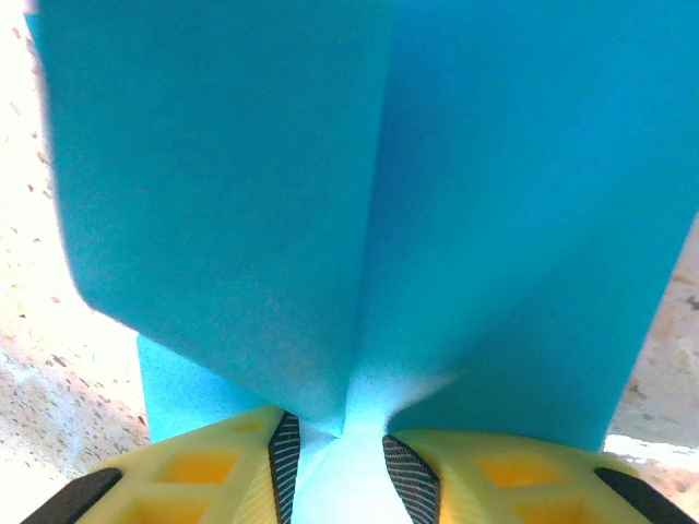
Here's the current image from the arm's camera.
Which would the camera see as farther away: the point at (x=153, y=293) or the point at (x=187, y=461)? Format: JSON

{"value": "point at (x=153, y=293)"}

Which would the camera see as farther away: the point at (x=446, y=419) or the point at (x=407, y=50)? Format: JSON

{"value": "point at (x=446, y=419)"}

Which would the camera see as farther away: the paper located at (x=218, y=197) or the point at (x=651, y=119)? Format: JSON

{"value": "paper located at (x=218, y=197)"}

